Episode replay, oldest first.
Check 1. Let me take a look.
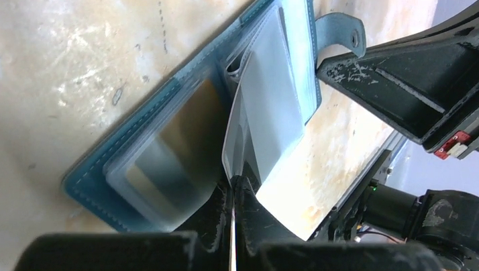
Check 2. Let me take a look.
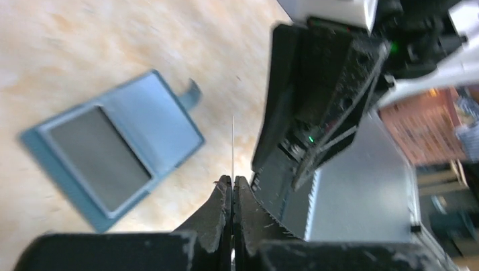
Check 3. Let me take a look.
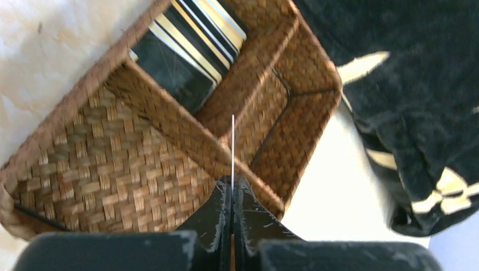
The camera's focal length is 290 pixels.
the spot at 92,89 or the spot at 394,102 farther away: spot at 394,102
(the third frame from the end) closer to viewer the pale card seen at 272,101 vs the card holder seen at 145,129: card holder
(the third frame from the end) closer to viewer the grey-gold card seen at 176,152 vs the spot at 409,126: grey-gold card seen at 176,152
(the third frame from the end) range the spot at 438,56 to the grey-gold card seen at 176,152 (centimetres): 16
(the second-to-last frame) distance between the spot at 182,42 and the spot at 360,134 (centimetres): 50
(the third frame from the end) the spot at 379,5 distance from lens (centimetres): 26
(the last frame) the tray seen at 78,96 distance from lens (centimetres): 16
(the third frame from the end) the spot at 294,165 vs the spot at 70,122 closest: spot at 70,122
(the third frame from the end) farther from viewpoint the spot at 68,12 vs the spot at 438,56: spot at 438,56
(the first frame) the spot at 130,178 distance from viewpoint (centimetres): 11
